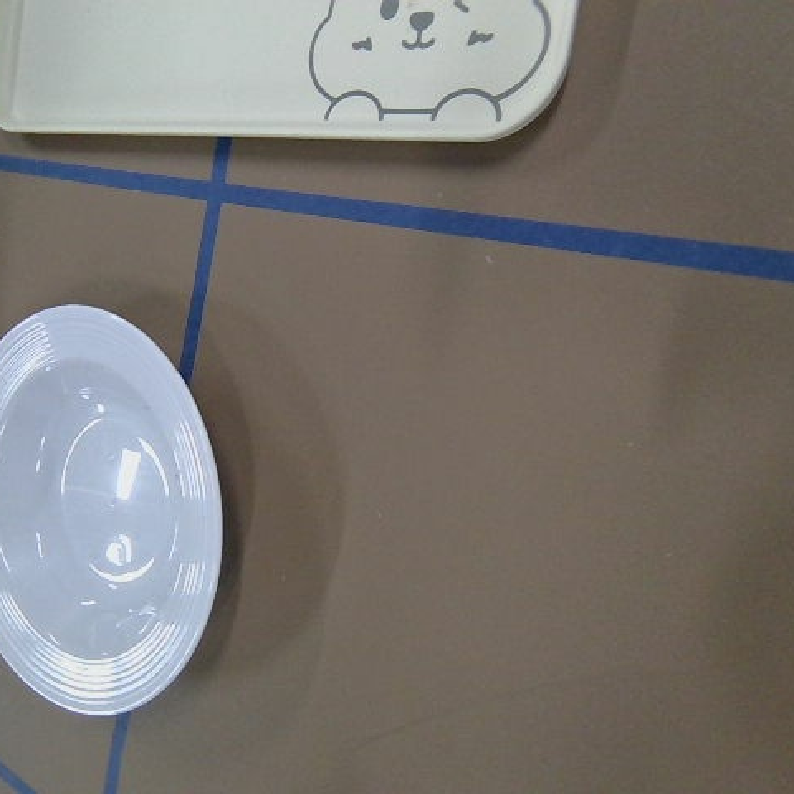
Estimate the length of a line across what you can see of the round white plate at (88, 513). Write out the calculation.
Actual span ~ 21.7 cm
Edges: (86, 308), (86, 712)
Span in pixels = 712 - 308 = 404 px
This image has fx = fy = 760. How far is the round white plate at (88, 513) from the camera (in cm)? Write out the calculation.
Depth = focal length * actual span / span in pixels = 760 * 21.7 / 404 = 40.8 cm
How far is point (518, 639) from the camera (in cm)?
31.4
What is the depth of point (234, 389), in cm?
39.6
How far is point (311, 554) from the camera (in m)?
0.37
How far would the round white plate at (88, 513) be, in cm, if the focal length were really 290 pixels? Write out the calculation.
Depth = focal length * actual span / span in pixels = 290 * 21.7 / 404 = 15.6 cm
